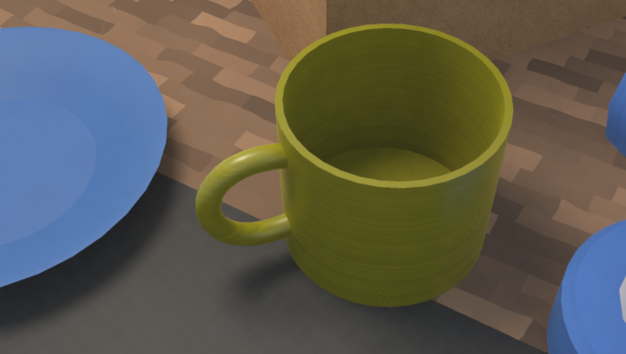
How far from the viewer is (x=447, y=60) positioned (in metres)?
0.343

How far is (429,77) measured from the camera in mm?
355

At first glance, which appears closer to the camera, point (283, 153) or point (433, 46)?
point (283, 153)

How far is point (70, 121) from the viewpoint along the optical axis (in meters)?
0.410

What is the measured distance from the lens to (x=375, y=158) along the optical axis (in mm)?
390

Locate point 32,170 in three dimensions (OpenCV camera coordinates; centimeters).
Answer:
(-13.3, -0.3, 38.9)

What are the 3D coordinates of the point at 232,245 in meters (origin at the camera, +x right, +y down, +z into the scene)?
(-0.035, 0.031, 0.363)

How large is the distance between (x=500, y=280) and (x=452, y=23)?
135mm

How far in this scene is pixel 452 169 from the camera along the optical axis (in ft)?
1.253

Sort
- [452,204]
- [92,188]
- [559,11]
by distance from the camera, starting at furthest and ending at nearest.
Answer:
1. [559,11]
2. [92,188]
3. [452,204]

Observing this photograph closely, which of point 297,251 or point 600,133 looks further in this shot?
point 600,133

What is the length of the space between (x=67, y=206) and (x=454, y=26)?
0.677ft

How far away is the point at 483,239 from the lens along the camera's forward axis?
349mm

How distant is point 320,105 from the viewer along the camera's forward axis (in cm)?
36.0

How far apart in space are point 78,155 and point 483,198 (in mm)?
197

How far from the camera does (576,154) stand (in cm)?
39.6

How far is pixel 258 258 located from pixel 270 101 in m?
0.099

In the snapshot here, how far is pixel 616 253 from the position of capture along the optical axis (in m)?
0.314

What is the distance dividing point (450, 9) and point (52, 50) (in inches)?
8.07

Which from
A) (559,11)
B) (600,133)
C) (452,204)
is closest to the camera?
(452,204)

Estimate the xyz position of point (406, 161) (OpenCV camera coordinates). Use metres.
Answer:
(0.044, -0.008, 0.389)
